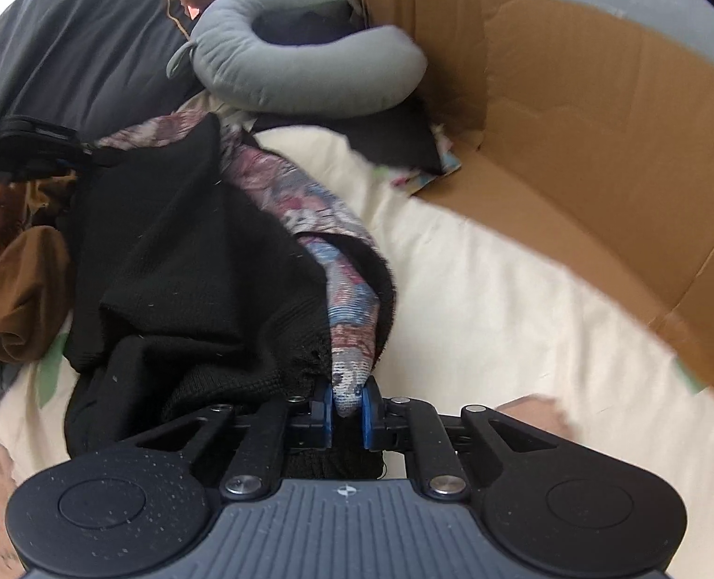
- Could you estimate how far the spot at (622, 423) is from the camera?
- The camera is 16.6 centimeters from the spot at (622, 423).
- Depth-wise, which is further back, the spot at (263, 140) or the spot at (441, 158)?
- The spot at (441, 158) is further.
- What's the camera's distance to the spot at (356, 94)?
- Roughly 32.4 centimeters.
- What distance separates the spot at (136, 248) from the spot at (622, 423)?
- They're about 33.2 centimeters apart.
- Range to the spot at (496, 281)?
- Roughly 24.5 centimeters from the viewpoint.
